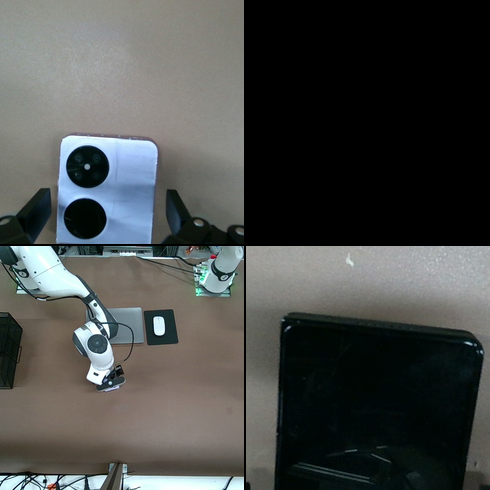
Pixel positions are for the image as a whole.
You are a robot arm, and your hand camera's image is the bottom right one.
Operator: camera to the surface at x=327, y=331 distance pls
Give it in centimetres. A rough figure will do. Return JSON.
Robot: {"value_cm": 13}
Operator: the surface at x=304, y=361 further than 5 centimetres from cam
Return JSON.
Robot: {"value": true}
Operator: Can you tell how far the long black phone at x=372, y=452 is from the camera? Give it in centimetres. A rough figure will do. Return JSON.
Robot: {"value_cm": 14}
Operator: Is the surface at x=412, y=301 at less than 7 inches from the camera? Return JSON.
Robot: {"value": true}
